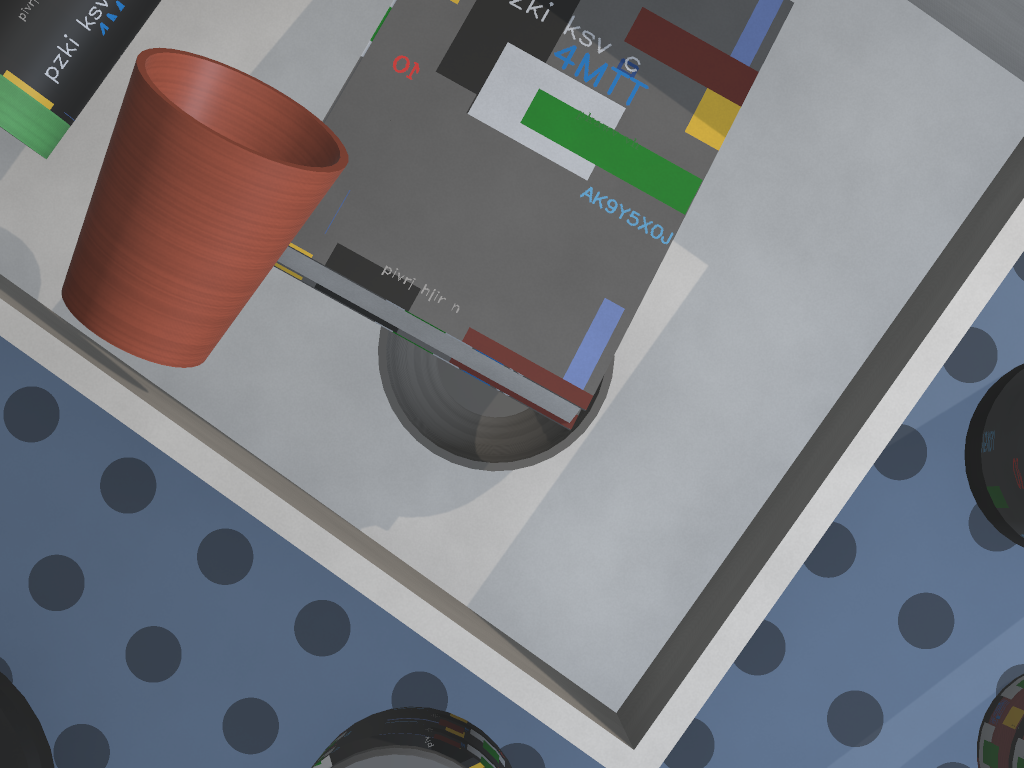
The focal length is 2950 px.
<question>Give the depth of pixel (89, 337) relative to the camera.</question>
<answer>That's 110.2 cm.</answer>
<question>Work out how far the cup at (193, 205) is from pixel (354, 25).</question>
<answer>They're about 19.0 cm apart.</answer>
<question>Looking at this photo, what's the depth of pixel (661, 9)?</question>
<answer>It's about 106.9 cm away.</answer>
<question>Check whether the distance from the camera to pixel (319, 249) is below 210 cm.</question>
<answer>Yep</answer>
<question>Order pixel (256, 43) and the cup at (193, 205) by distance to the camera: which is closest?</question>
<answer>The cup at (193, 205), I think.</answer>
